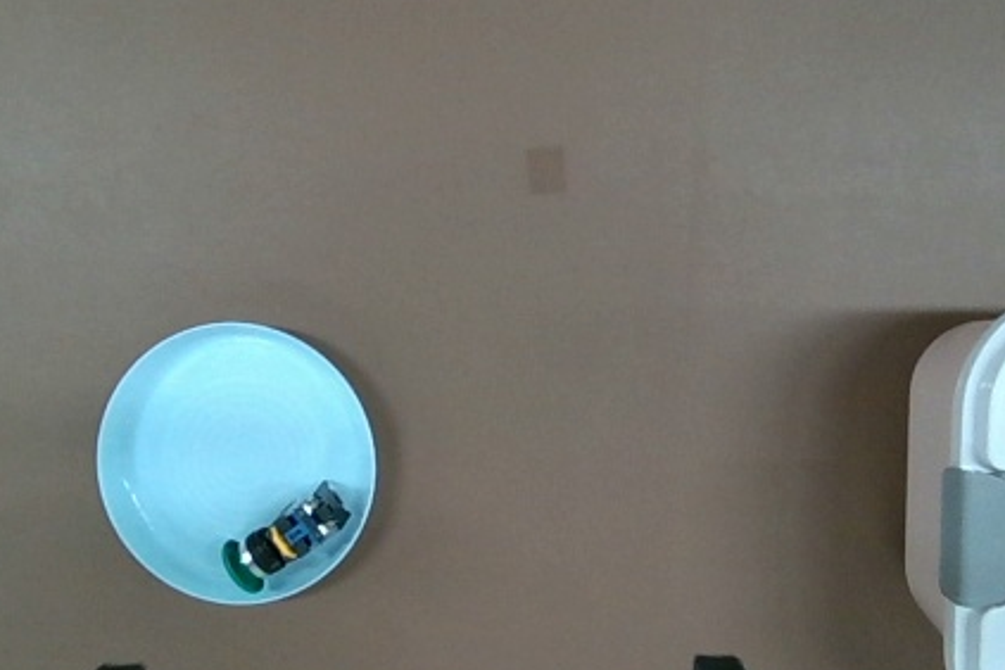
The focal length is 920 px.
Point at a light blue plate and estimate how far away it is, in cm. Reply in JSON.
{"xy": [231, 416], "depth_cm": 61.0}
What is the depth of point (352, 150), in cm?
59.7
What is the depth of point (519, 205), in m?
0.591
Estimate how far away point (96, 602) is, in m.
0.627
